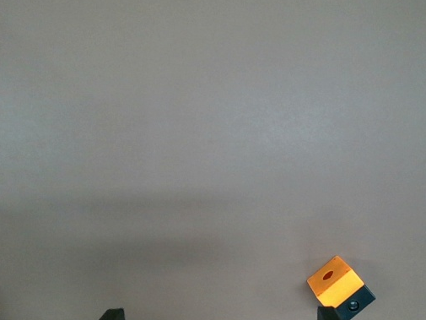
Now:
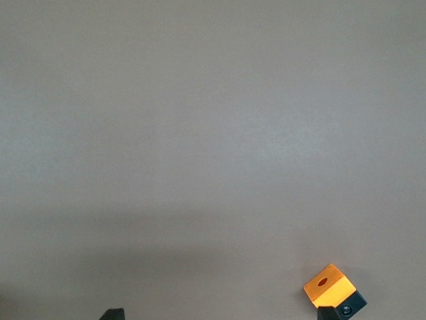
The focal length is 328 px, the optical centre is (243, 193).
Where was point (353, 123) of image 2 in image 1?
[361, 104]
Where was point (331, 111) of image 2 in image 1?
[338, 91]
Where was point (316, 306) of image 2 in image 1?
[320, 301]
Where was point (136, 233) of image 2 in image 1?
[128, 224]
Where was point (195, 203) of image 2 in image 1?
[191, 191]
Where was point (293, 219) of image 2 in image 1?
[297, 209]
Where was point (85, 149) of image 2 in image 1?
[71, 134]
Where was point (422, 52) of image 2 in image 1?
out of view
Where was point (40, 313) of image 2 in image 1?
[28, 309]
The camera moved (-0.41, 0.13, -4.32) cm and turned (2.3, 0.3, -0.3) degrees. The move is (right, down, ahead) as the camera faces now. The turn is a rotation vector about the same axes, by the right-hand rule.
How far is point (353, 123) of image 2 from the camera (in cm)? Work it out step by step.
Same point in image 1: (361, 104)
Lens distortion: small
Corrected for the turn = (361, 104) rotated by (-2.3, -0.3, 0.3) degrees = (358, 119)
Parallax in x = 358 - 353 = 5 px, too small to triangulate
Depth by eye ≈ 59.6 cm
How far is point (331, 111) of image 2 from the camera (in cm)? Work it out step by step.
Same point in image 1: (338, 91)
Lens distortion: small
Corrected for the turn = (338, 91) rotated by (-2.3, -0.3, 0.3) degrees = (336, 106)
Parallax in x = 336 - 331 = 5 px, too small to triangulate
Depth by eye ≈ 59.3 cm
